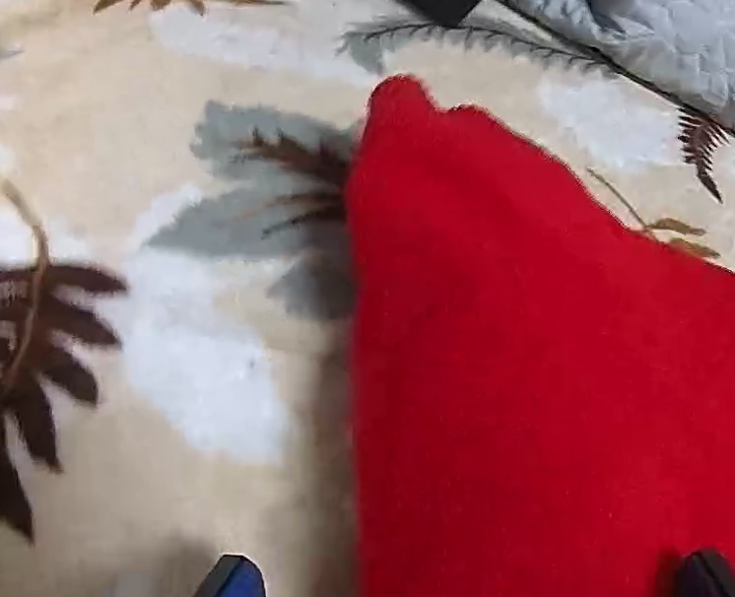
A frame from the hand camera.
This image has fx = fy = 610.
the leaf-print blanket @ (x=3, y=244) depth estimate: 16.3 cm
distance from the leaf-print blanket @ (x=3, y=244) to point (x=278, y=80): 14.3 cm
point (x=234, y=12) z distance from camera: 29.0 cm
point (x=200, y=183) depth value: 20.6 cm
